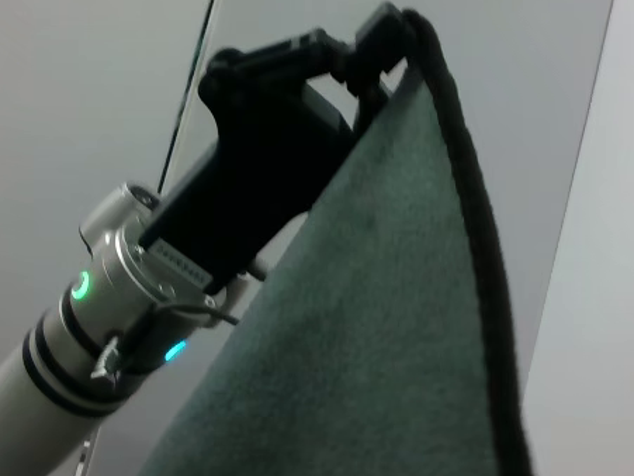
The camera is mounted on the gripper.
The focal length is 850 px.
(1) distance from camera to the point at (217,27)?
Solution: about 71.8 centimetres
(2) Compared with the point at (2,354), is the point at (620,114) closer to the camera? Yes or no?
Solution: no
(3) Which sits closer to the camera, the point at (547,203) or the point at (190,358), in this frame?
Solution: the point at (190,358)
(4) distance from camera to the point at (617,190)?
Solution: about 76.7 centimetres
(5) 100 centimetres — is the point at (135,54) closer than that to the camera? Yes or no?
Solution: yes
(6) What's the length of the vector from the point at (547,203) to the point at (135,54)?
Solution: about 40.1 centimetres
